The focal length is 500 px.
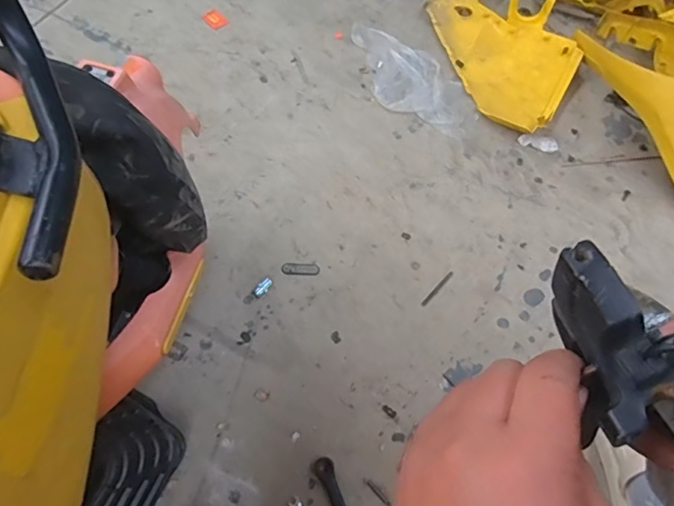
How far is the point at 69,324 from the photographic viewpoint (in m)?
0.393

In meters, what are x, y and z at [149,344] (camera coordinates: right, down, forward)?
(-0.228, 0.111, 0.618)

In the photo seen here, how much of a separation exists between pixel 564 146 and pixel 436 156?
0.980ft

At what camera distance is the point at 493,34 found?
1.263m

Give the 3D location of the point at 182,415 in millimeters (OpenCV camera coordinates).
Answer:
(-249, 263, 823)

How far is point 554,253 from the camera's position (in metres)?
0.987

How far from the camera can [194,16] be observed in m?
1.296

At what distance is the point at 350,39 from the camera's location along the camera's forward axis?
1271 millimetres

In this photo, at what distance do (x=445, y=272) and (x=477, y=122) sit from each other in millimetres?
400

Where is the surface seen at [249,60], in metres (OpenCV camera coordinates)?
(-0.213, -0.472, 1.227)

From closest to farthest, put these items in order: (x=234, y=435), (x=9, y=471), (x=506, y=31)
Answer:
(x=9, y=471), (x=234, y=435), (x=506, y=31)

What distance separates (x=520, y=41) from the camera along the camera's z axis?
49.49 inches

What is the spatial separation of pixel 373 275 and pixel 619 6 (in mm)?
1029

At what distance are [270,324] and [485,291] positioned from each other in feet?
1.332

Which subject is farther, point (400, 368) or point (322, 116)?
point (322, 116)

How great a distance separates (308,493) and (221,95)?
0.862 m

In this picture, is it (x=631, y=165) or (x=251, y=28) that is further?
(x=251, y=28)

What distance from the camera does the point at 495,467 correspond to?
184mm

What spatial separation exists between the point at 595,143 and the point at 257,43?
85.5 cm

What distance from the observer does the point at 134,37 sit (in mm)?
1255

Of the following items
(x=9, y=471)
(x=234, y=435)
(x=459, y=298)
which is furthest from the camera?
(x=459, y=298)

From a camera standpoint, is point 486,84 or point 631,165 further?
point 486,84

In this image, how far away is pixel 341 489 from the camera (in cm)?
76.5
